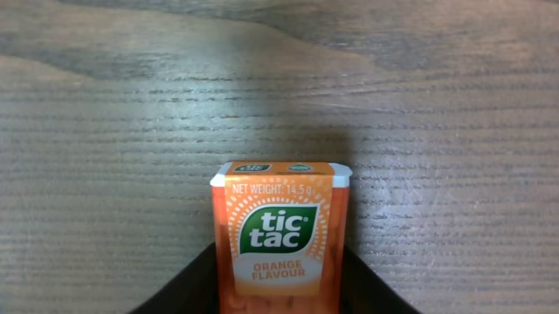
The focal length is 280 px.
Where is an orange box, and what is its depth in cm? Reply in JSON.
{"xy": [280, 200], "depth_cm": 7.5}
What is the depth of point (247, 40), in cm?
8.2
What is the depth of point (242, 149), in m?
0.089
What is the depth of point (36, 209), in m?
0.095
